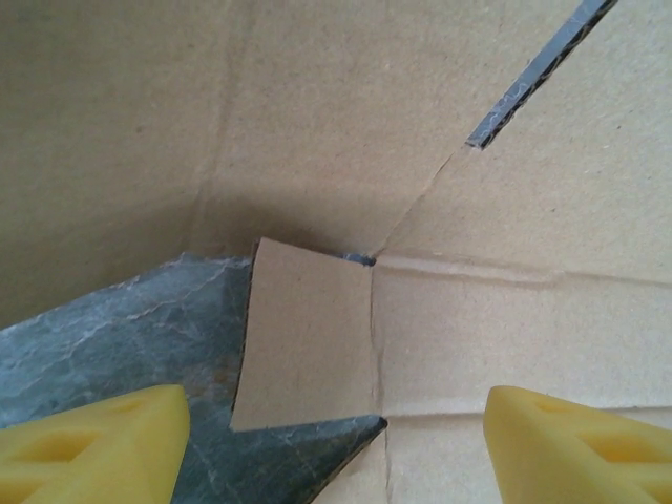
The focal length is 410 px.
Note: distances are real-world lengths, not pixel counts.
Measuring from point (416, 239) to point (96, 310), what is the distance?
9.2 centimetres

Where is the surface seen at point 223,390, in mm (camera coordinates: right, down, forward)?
(-29, 37, 111)

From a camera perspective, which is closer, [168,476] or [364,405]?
[168,476]

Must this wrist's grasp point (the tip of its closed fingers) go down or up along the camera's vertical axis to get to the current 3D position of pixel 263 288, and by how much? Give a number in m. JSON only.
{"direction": "up", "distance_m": 0.025}

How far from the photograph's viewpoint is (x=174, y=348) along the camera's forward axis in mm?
108

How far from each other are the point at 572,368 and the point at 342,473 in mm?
99

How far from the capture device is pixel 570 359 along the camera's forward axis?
0.513ft

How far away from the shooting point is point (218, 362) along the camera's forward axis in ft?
0.37

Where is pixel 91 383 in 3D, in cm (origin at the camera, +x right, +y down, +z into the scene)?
(-5.8, 3.2, 10.0)

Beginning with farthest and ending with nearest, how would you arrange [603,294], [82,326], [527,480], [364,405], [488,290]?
1. [603,294]
2. [488,290]
3. [364,405]
4. [82,326]
5. [527,480]

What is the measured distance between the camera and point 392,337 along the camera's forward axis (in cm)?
13.1

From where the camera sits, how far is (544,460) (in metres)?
0.07

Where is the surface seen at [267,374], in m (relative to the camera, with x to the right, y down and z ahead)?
(-0.018, 0.034, 0.115)

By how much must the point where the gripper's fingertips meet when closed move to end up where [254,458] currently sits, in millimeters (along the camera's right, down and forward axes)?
(-22, 20, 16)

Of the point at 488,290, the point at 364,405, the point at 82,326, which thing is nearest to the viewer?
the point at 82,326

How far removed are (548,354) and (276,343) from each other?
4.08 inches

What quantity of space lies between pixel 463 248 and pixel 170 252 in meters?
0.09

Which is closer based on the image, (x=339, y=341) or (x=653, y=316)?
(x=339, y=341)

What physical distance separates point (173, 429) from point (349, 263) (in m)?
0.07

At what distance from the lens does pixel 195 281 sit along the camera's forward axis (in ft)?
0.37

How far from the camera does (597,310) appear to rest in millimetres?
167

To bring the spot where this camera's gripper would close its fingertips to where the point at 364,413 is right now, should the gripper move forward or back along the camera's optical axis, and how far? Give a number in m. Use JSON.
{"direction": "forward", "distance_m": 0.030}

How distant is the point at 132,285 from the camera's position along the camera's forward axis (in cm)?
10.8

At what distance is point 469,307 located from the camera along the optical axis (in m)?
0.14

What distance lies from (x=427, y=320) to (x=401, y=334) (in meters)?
0.01

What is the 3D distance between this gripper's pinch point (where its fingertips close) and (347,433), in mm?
32

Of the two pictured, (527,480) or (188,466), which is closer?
(527,480)
